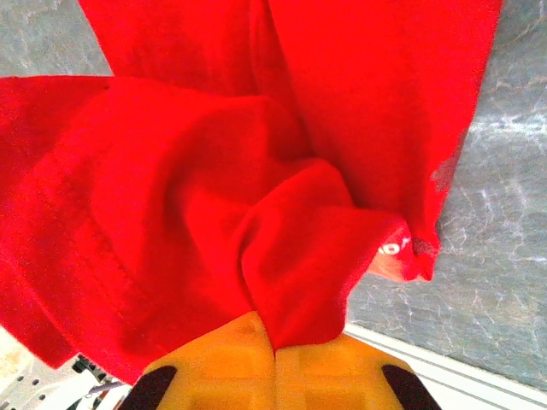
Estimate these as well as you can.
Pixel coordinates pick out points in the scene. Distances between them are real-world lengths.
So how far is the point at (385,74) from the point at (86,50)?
8.7 inches

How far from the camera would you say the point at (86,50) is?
9.4 inches

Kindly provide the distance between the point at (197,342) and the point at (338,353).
1.2 inches

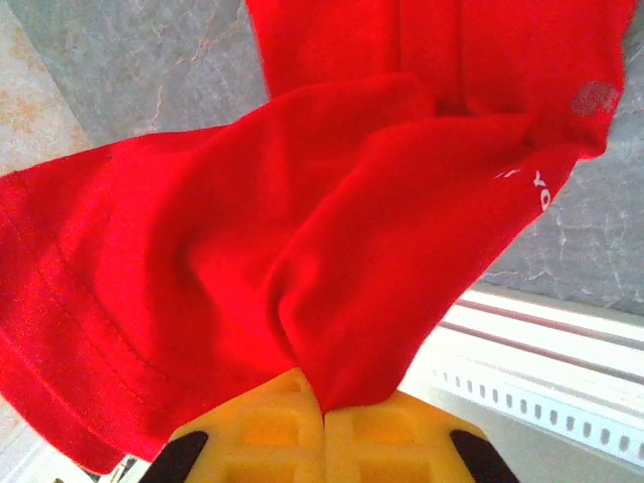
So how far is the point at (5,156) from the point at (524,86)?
25.9 inches

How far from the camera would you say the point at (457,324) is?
12.2 inches

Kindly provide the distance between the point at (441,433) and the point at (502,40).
6.8 inches

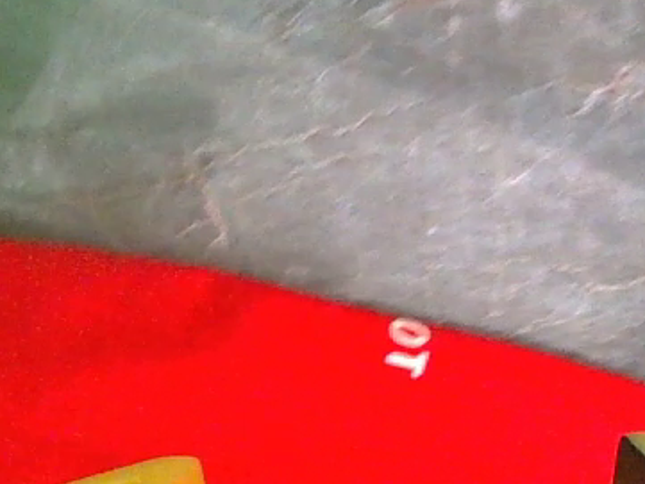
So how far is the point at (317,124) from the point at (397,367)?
2.2 inches

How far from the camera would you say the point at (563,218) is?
6.9 inches

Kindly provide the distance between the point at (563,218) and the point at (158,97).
4.0 inches

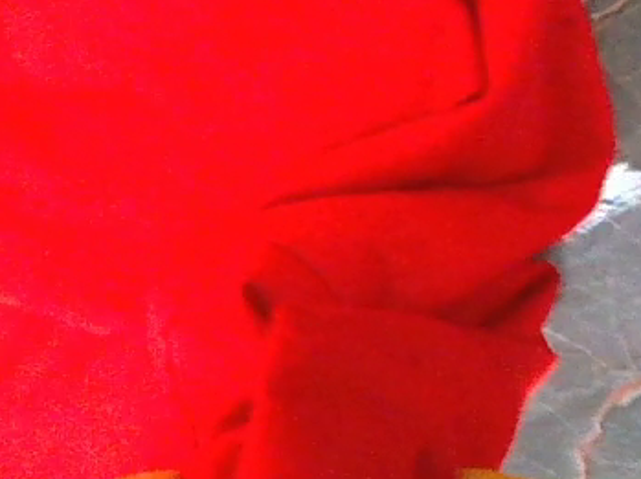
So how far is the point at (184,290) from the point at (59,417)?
2.9 inches

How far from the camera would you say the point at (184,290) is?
5.5 inches

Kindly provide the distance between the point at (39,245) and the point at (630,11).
4.6 inches

